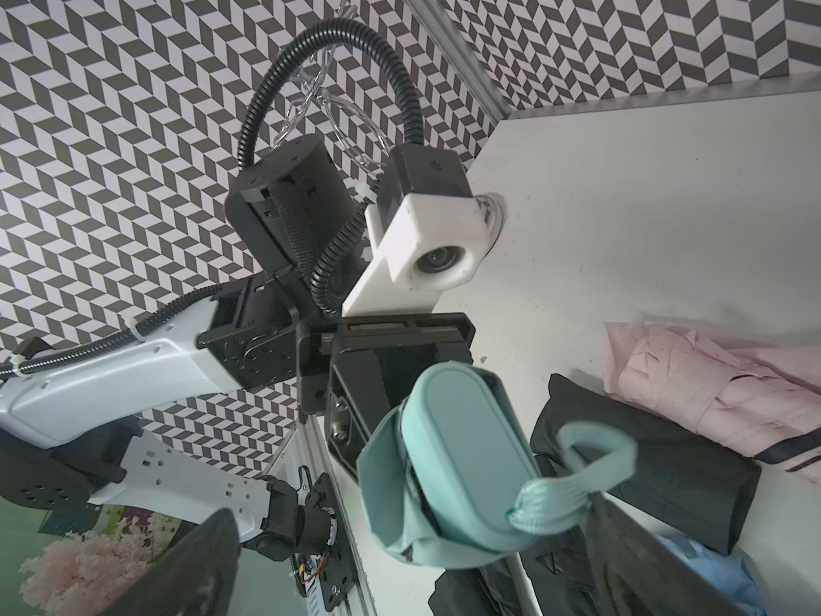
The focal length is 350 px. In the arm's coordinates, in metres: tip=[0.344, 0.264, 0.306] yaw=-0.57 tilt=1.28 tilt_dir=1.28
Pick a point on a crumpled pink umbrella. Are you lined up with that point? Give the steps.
Crumpled pink umbrella: pixel (705, 377)
Spot straight below the gripper: (660, 600)
Offset right in the image ≈ 0.094 m
Offset up in the image ≈ 0.123 m
Image right, in the arm's axes = (cos(yaw), sin(yaw)) = (cos(-0.57), sin(-0.57)) = (0.842, -0.540)
Image up, in the arm's axes = (-sin(yaw), cos(yaw)) = (0.540, 0.842)
Move = offset right × image right + offset up × image up = 0.094 × (0.842, -0.540) + 0.123 × (0.540, 0.842) = (0.146, 0.053) m
New position = tip + move = (0.344, 0.264) + (0.146, 0.053) = (0.490, 0.317) m
Distance to move = √(0.146² + 0.053²) = 0.155 m
Lined up (within 0.02 m)? 0.155 ≥ 0.02, so no
